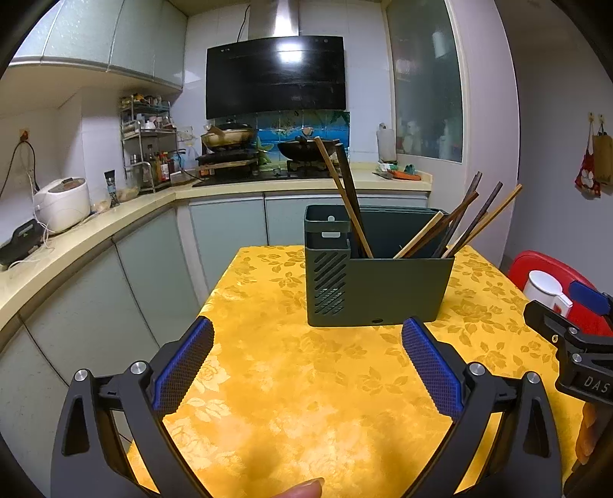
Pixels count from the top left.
In camera coordinates, point (216, 330) has a depth of 0.332 metres.
Of point (353, 369) and point (260, 186), the shallower in depth is point (353, 369).
In the real scene, point (338, 356) and point (266, 389) are separated by 0.103 metres, point to point.
